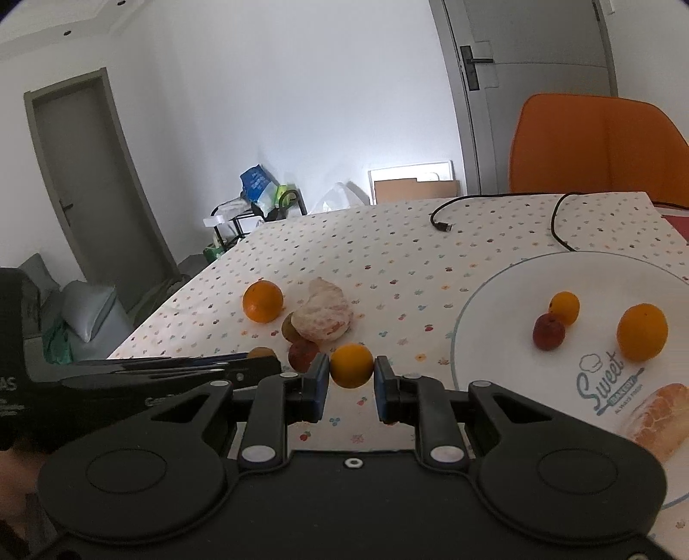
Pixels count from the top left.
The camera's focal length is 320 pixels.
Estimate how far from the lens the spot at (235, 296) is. Approx. 15.0 inches
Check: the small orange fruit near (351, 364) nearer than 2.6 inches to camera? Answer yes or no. No
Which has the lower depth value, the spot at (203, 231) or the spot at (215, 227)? The spot at (215, 227)
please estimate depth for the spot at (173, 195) Approx. 92.8 inches
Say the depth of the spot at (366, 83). Approx. 57.3 inches
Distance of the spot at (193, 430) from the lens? Approx. 2.4 inches
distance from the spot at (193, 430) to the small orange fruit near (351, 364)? Approx. 2.9 inches
